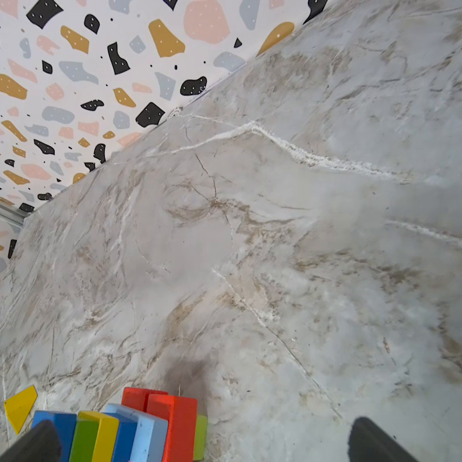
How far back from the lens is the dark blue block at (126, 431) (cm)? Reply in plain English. Close to 21.3 cm.
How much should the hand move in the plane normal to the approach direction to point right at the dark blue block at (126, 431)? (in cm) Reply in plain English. It's 5.4 cm left and 10.8 cm down.
